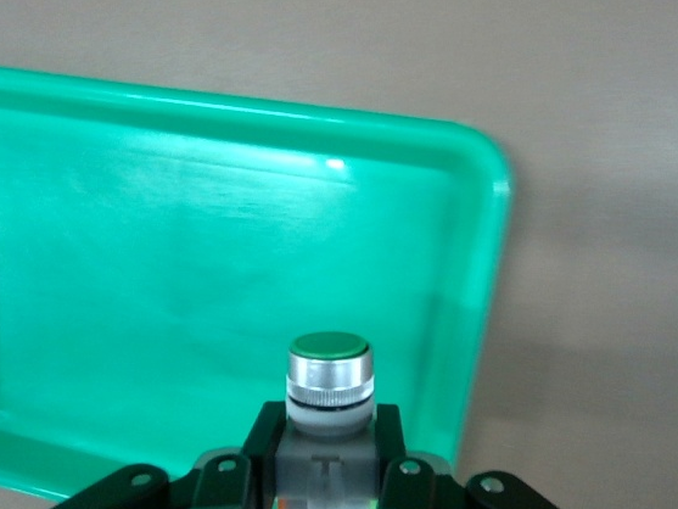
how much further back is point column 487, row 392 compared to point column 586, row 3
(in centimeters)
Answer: roughly 4.2 cm
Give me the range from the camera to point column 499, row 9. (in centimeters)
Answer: roughly 21.6 cm
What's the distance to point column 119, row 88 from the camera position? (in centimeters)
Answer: roughly 23.2 cm
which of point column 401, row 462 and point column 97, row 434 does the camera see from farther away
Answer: point column 97, row 434
